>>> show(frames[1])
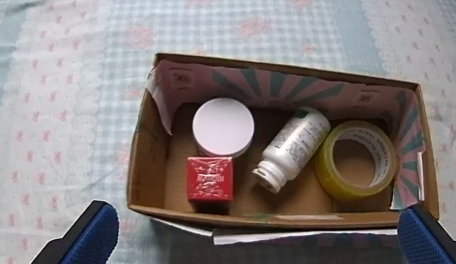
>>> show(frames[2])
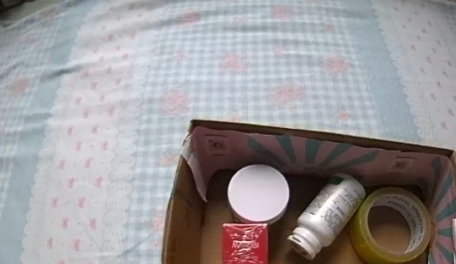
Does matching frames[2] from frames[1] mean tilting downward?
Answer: no
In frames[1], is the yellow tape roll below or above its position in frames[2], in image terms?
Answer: above
